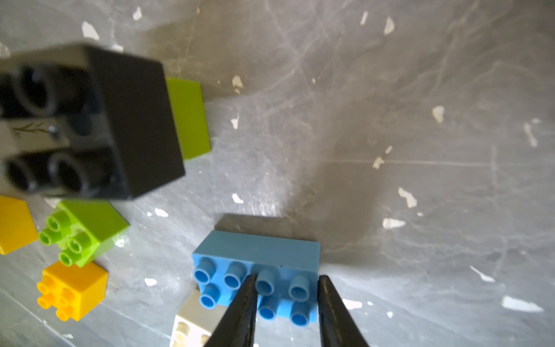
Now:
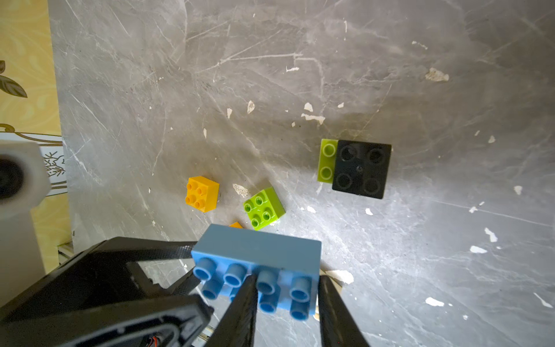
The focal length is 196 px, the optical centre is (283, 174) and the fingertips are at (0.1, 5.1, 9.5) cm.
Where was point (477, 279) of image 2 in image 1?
[397, 264]
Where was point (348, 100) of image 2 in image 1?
[145, 2]
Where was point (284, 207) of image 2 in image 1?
[126, 218]
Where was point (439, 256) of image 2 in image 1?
[344, 243]
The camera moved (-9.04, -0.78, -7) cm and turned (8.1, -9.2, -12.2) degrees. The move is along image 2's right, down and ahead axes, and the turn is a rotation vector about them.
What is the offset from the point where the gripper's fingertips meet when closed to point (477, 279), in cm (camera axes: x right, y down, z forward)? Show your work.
Match in image 1: (397, 264)
Lens distortion: small
With the camera's turn undone = (397, 264) rotated by (-8.1, 9.2, 12.2) degrees = (427, 345)
Parallax in y = 345 - 279 = 66 px
Pixels from centre = 345 - 174 = 171 px
Depth = (focal length * move down - pixels from centre * move ahead) / parallax = (196 * (-0.78) - 171 * (-7)) / 66 = (-152.88 - (-1197)) / 66 = 1044.12 / 66 = 15.8 cm
Right of the camera ~ 15.7 cm
Down from the camera ~ 7.9 cm
From the fingertips = (right, down, depth) - fingertips = (15.7, 7.9, 15.8) - (0.1, 5.1, 9.5) = (15.6, 2.8, 6.3) cm
Between the fingers? no
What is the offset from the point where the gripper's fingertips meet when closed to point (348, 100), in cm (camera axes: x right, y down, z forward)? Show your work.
Match in image 1: (145, 2)
Lens distortion: small
With the camera's turn undone = (145, 2) rotated by (-8.1, 9.2, 12.2) degrees = (227, 39)
Parallax in x = 227 - 348 = -121 px
Pixels from centre = 227 - 283 = -56 px
Depth = (focal length * move right - pixels from centre * move ahead) / parallax = (196 * (-9.04) - (-56) * (-7)) / (-121) = (-1771.84 - 392) / (-121) = -2163.84 / (-121) = 17.9 cm
Right of the camera ~ 5.9 cm
Down from the camera ~ -6.3 cm
From the fingertips = (right, down, depth) - fingertips = (5.9, -6.3, 17.9) - (0.1, 5.1, 9.5) = (5.8, -11.4, 8.4) cm
Between the fingers? no
